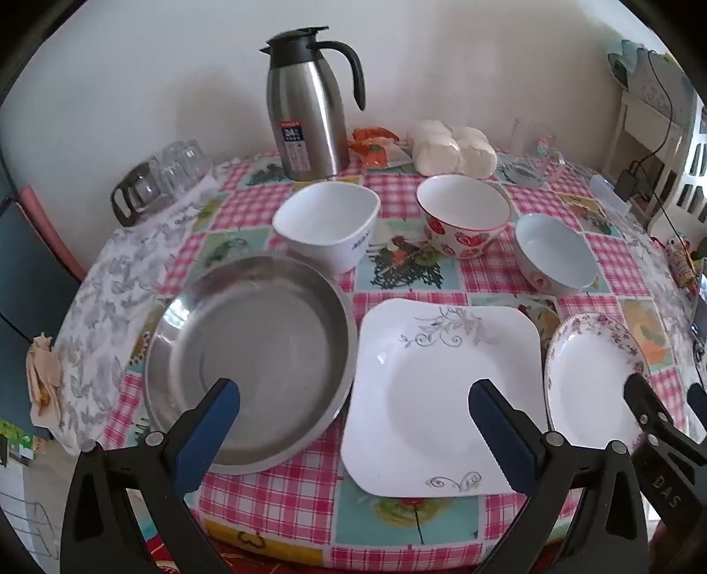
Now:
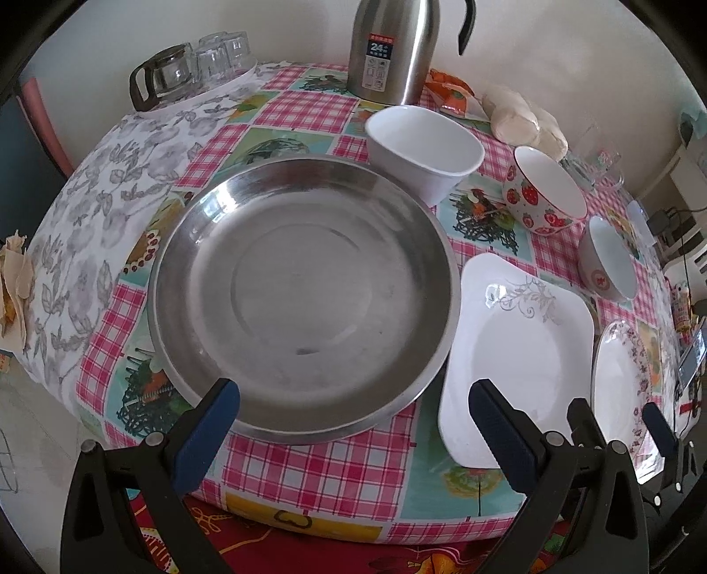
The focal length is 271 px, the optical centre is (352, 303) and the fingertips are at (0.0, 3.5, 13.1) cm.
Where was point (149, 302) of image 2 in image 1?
[144, 386]
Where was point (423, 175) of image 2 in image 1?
[321, 249]
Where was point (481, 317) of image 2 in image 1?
[395, 359]
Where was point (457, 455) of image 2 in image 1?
[374, 489]
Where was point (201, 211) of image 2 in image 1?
[167, 322]
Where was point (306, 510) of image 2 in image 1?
[258, 531]
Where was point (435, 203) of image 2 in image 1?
[353, 266]
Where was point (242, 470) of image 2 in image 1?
[211, 499]
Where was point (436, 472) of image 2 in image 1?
[364, 502]
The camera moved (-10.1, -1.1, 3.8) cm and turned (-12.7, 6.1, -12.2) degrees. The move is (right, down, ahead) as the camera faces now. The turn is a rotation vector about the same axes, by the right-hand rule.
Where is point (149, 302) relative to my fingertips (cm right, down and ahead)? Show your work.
In image 1: (144, 386)
Lens distortion: too large to triangulate
Depth ~ 16.0 cm
Right of the camera ~ -15.0 cm
Down from the camera ~ -0.1 cm
From the fingertips = (right, down, depth) - fingertips = (-15.0, -0.1, 16.0) - (0.0, 3.5, 13.1) = (-15.0, -3.6, 2.9) cm
Is that point where the fingertips would close? no
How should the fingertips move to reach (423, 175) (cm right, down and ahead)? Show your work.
In image 1: (321, 249)
Lens distortion: too large to triangulate
Depth ~ 20.0 cm
Right of the camera ~ 5.9 cm
Down from the camera ~ -10.6 cm
From the fingertips = (right, down, depth) - fingertips = (5.9, -10.6, 20.0) - (0.0, 3.5, 13.1) = (5.9, -14.1, 6.9) cm
Is that point where the fingertips would close? no
